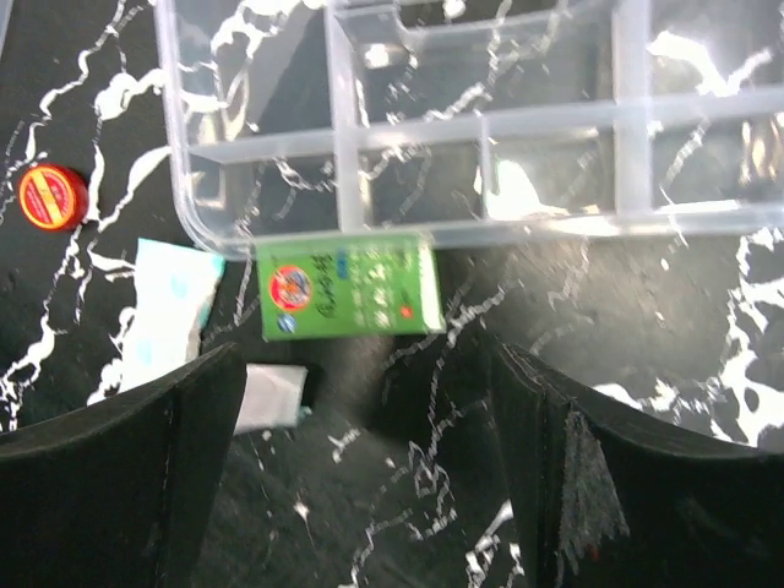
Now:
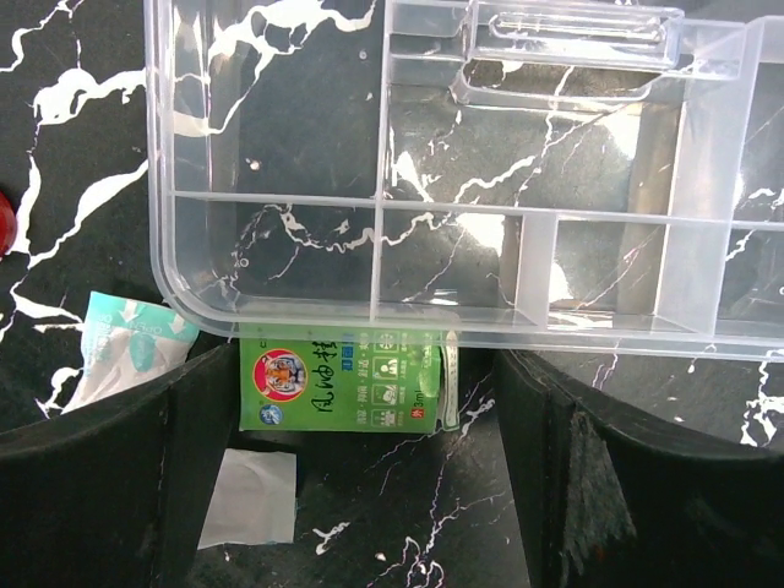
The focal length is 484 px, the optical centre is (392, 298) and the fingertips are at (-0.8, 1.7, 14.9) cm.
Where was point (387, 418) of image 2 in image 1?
[380, 318]
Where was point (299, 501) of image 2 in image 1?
[311, 407]
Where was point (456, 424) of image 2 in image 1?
[442, 327]
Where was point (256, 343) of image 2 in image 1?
[269, 263]
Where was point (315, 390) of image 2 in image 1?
[319, 298]
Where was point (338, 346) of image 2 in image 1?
[333, 259]
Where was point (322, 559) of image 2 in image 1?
[340, 466]
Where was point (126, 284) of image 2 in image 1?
[168, 235]
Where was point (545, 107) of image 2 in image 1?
[485, 37]
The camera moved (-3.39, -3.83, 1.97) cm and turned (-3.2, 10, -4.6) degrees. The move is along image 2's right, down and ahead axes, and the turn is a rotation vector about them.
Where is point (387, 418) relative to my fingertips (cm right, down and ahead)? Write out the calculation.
In image 1: (380, 318)
Lens distortion: small
Without the rotation = (380, 318) rotated by (3.2, -10, 4.6) degrees = (294, 287)
Disparity in y = 287 - 418 = -131 px
Pixels from centre = 287 - 298 = -11 px
Depth = (focal length × move down - pixels from centre × move ahead) / disparity = (484 × (-3.83) - (-11) × 1.97) / (-131) = (-1853.72 - (-21.67)) / (-131) = -1832.05 / (-131) = 14.0 cm
Right of the camera = (x - centre x) × depth / focal length = (387 - 392) × 14.0 / 484 = -0.1 cm
Down from the camera = (y - centre y) × depth / focal length = (418 - 298) × 14.0 / 484 = 3.5 cm
Offset = (right, down, depth) - fingertips = (-0.1, 3.5, 14.0) - (-0.8, 1.7, 14.9) = (0.7, 1.8, -0.9) cm
If I closed now, would that point be between the fingertips? yes
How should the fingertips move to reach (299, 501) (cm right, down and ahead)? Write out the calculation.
In image 1: (311, 407)
Lens distortion: small
Without the rotation = (311, 407) rotated by (3.2, -10, 4.6) degrees = (214, 373)
Disparity in y = 373 - 501 = -128 px
Pixels from centre = 373 - 298 = 75 px
Depth = (focal length × move down - pixels from centre × move ahead) / disparity = (484 × (-3.83) - 75 × 1.97) / (-128) = (-1853.72 - 147.75) / (-128) = -2001.47 / (-128) = 15.6 cm
Right of the camera = (x - centre x) × depth / focal length = (299 - 392) × 15.6 / 484 = -3.0 cm
Down from the camera = (y - centre y) × depth / focal length = (501 - 298) × 15.6 / 484 = 6.5 cm
Offset = (right, down, depth) - fingertips = (-3.0, 6.5, 15.6) - (-0.8, 1.7, 14.9) = (-2.2, 4.8, 0.7) cm
If I closed now, would that point be between the fingertips? no
